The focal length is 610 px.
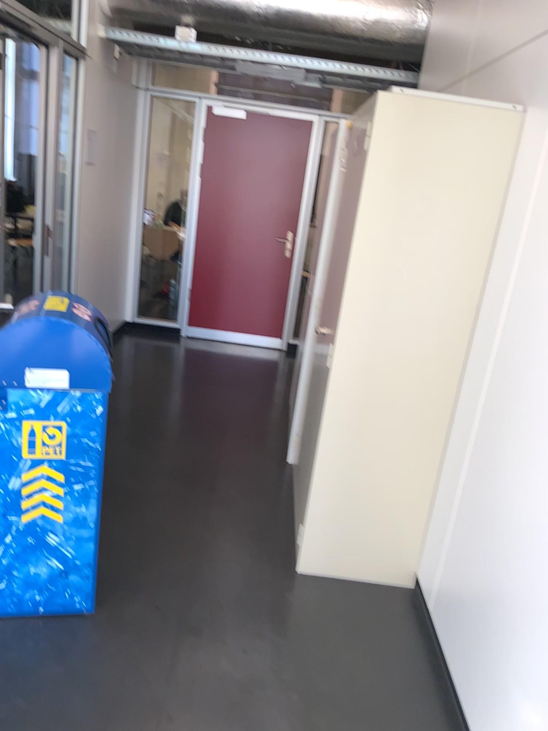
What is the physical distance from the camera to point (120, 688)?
1.89 meters

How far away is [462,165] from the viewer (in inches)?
83.3

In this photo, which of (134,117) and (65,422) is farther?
(134,117)

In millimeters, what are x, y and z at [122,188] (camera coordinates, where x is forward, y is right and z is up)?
(4844, -1215, 1393)

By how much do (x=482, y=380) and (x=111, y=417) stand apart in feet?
8.09

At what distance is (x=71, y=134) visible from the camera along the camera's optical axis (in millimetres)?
3781

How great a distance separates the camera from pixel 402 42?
12.9ft

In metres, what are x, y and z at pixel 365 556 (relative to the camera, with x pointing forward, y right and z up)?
(2.58, 0.38, -0.82)

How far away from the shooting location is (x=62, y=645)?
2033 millimetres

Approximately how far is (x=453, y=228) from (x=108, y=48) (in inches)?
125

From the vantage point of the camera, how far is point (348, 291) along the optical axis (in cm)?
225

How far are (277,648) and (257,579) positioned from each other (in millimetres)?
377

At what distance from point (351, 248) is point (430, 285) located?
33cm

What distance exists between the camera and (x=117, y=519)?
276 centimetres

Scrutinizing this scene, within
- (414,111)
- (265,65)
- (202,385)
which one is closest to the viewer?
(414,111)

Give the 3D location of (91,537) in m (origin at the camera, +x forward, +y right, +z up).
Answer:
(2.10, -0.63, -0.60)

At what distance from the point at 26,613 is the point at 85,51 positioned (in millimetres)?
3301

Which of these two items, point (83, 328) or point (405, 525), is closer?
point (83, 328)

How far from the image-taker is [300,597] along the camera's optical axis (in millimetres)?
2426

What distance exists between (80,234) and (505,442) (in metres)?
3.39

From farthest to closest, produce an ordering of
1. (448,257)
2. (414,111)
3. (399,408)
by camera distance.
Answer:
(399,408)
(448,257)
(414,111)

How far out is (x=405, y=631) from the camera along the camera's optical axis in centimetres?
232

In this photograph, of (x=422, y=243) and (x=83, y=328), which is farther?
(x=422, y=243)
